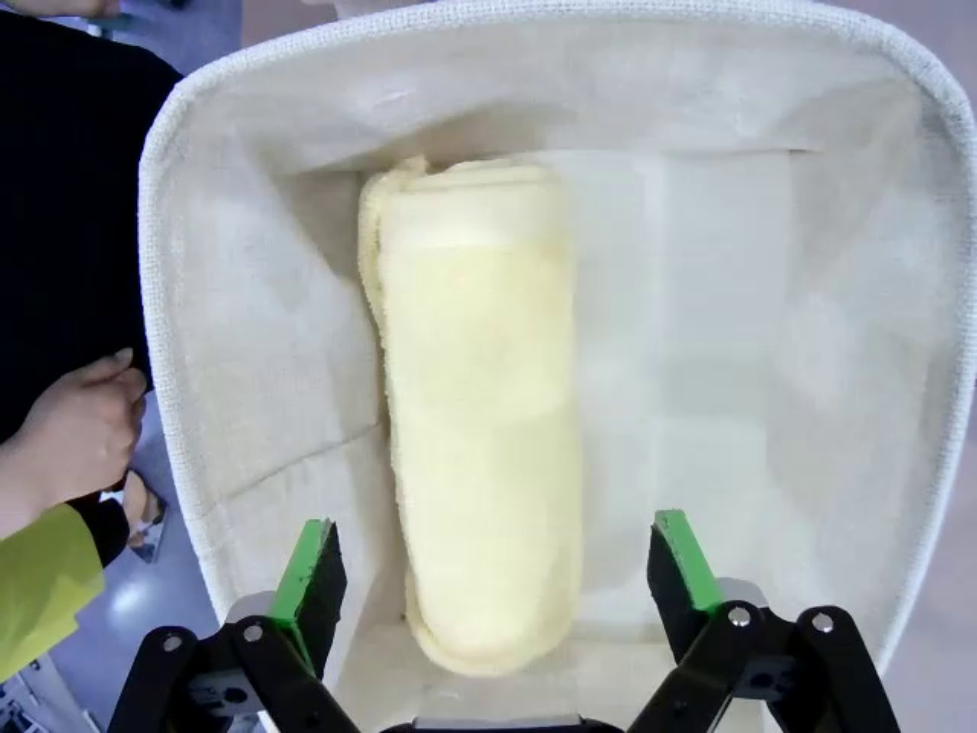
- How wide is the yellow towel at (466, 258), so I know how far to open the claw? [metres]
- approximately 0.070 m
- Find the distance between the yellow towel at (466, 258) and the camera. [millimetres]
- approximately 176 mm
